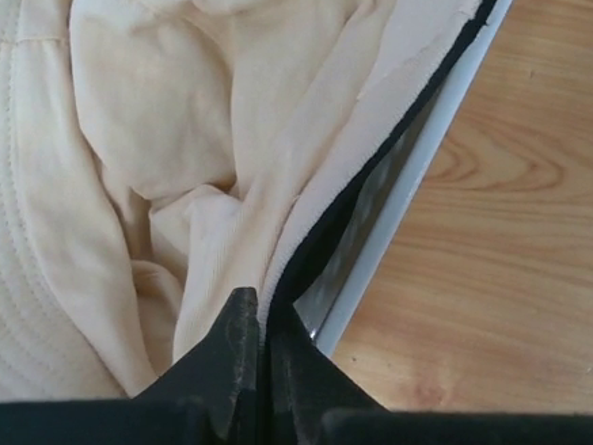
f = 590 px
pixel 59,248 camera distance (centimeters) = 21.1
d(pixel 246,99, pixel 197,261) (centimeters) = 5.7
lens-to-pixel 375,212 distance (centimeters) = 14.8
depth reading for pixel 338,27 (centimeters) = 18.4
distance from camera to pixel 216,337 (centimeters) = 11.1
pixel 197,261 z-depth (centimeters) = 19.7
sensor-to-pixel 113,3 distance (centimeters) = 18.6
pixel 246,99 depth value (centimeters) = 19.7
